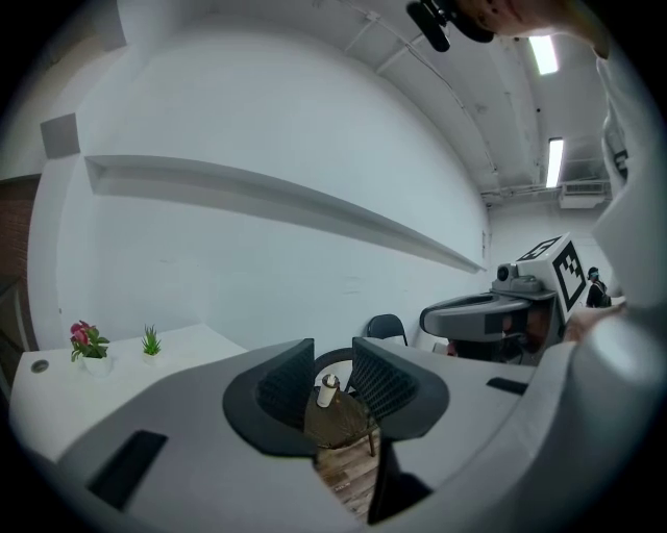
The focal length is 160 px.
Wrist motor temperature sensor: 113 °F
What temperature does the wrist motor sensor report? The wrist motor sensor reports 113 °F.
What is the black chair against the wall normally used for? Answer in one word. Sitting
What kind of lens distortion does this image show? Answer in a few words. Strong fisheye distortion
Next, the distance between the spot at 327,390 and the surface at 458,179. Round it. That's roughly 274 centimetres.
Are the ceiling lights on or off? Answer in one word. On
